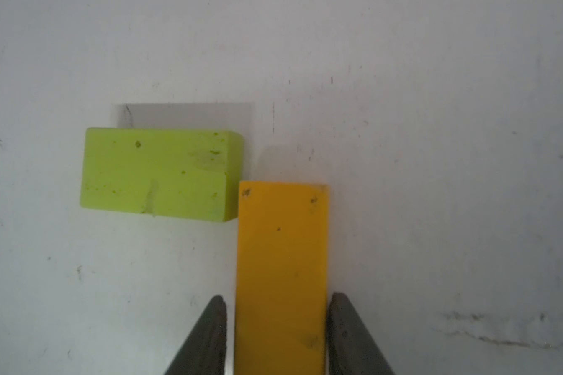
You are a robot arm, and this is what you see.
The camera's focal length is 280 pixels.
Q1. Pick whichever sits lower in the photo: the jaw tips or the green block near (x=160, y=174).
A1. the jaw tips

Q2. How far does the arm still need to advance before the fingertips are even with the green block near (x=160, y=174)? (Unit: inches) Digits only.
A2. 0.8

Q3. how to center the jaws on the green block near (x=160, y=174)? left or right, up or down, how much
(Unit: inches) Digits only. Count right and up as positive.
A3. [-1.5, 1.5]

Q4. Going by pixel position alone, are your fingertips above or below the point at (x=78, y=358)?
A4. above

